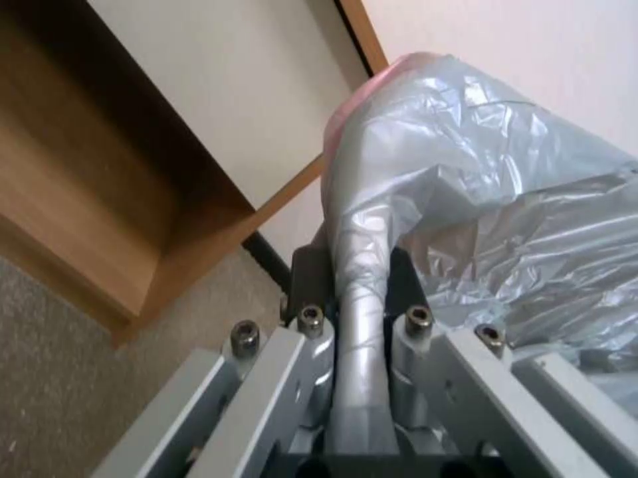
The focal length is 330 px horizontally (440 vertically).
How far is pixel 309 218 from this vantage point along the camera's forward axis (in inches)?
28.33

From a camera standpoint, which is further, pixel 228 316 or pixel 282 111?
pixel 228 316

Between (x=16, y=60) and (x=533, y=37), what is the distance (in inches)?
29.50

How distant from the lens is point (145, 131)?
1.687ft

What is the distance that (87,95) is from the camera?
448 millimetres

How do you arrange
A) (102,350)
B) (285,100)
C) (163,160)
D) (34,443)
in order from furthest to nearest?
(163,160)
(102,350)
(34,443)
(285,100)

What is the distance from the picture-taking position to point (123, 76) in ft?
1.696

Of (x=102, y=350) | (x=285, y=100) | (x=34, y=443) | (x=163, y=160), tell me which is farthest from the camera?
(x=163, y=160)

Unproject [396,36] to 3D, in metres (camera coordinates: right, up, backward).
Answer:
(0.130, 0.254, -0.541)

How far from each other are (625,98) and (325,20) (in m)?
0.679

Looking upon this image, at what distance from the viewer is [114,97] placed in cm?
48.5

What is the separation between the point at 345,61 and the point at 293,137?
6.3 centimetres

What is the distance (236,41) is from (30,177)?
0.282m

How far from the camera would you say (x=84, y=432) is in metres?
0.376

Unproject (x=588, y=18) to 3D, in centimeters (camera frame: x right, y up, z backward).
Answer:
(44.8, 27.2, -52.9)

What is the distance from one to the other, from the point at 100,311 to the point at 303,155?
0.301 meters

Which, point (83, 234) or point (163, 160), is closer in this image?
point (83, 234)

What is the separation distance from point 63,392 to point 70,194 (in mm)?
174

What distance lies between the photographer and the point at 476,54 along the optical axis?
1.823 feet

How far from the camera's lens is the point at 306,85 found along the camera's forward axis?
249mm

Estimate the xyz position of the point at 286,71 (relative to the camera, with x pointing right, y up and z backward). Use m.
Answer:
(-0.025, 0.094, -0.244)

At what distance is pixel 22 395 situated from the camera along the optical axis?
341mm

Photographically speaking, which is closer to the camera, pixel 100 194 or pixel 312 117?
pixel 312 117
